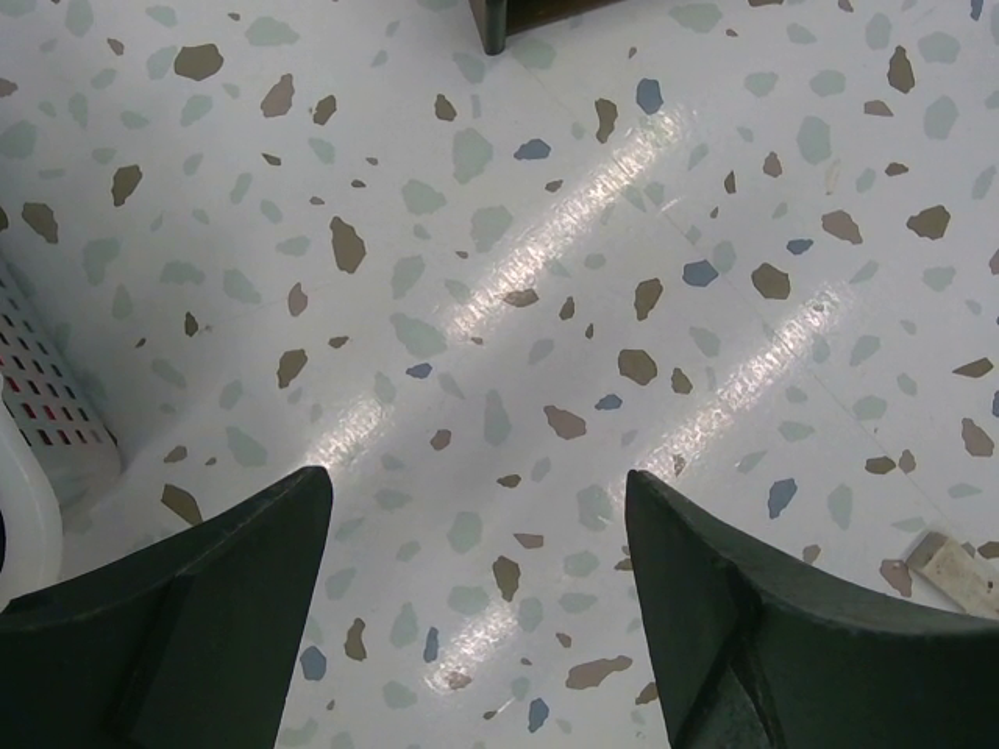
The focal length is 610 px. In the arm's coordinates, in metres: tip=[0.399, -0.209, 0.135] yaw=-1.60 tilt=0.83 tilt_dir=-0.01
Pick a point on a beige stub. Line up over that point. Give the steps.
Beige stub: pixel (970, 581)
Where the gripper would land: (491, 431)
Error right in the image ≈ 0.212 m
Error up in the image ≈ -0.064 m
Image right, in the arm's axes = (cos(yaw), sin(yaw)) = (cos(-1.60), sin(-1.60)) = (-0.029, -1.000)
Image up, in the arm's axes = (-sin(yaw), cos(yaw)) = (1.000, -0.029)
Move = error right * image right + error up * image up = 0.212 * (-0.029, -1.000) + (-0.064) * (1.000, -0.029) = (-0.070, -0.210) m
Goal = tip + move = (0.399, -0.209) + (-0.070, -0.210) = (0.329, -0.419) m
Distance to move = sqrt((-0.070)^2 + (-0.210)^2) = 0.221 m
Lined up to begin with (within 0.02 m)? 0.221 >= 0.02, so no
